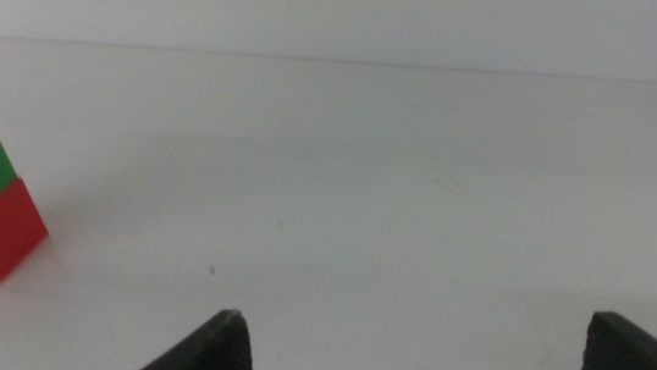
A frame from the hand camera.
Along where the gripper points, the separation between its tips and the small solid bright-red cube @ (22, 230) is 231 mm.
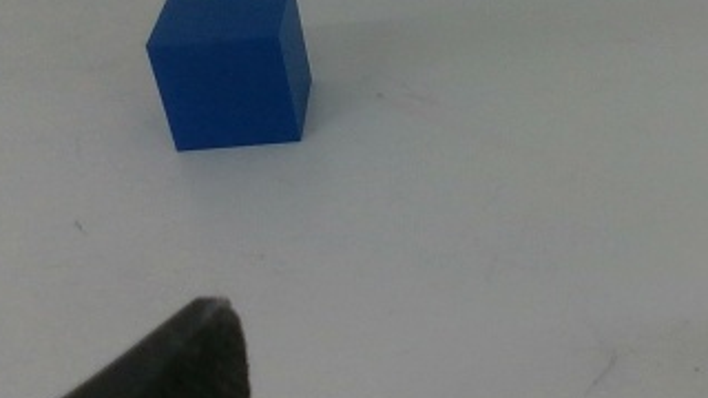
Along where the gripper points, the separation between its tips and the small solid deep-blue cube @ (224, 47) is 268 mm.
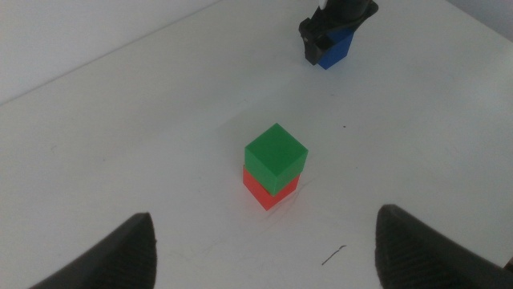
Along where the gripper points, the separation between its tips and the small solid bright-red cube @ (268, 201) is 287 mm.
